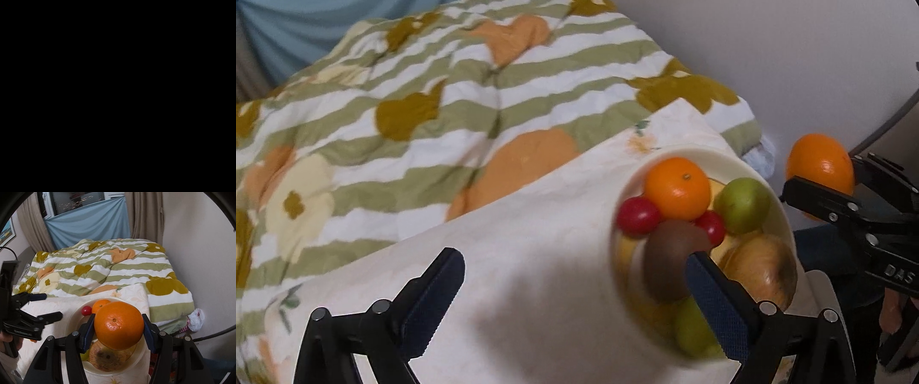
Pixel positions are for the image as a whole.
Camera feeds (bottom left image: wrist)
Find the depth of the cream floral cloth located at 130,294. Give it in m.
0.272
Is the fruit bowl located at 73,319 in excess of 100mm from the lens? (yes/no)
yes
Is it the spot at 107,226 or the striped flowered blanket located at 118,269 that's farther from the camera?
spot at 107,226
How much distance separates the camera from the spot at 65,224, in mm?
925
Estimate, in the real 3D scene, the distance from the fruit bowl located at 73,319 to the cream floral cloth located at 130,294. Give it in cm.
17.8
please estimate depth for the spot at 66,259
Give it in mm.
766
